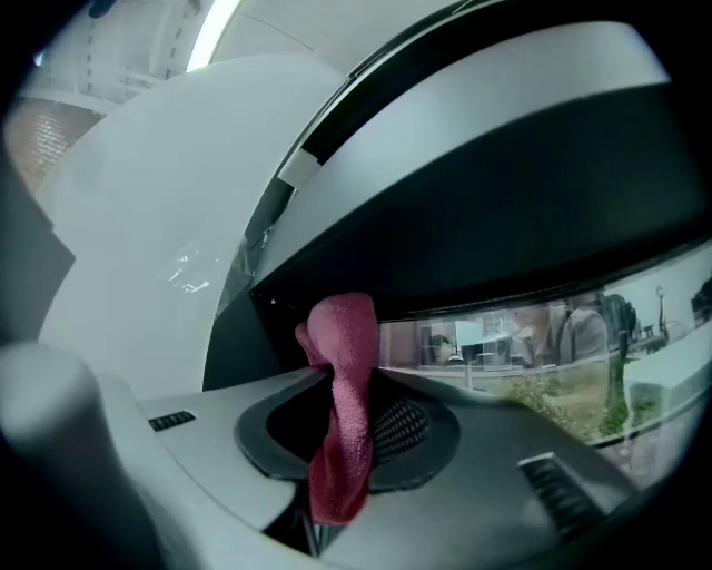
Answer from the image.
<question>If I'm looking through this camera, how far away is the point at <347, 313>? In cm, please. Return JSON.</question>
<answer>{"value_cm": 9.6}</answer>
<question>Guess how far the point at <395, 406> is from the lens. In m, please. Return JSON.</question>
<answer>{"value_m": 0.070}</answer>
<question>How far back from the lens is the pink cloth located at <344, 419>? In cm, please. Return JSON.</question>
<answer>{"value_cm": 8.6}</answer>
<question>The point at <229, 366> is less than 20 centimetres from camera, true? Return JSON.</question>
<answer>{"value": true}</answer>
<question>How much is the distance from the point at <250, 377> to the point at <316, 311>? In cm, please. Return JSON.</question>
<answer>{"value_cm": 7.2}</answer>
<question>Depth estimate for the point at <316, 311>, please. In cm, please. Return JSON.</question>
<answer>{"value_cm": 10.3}</answer>
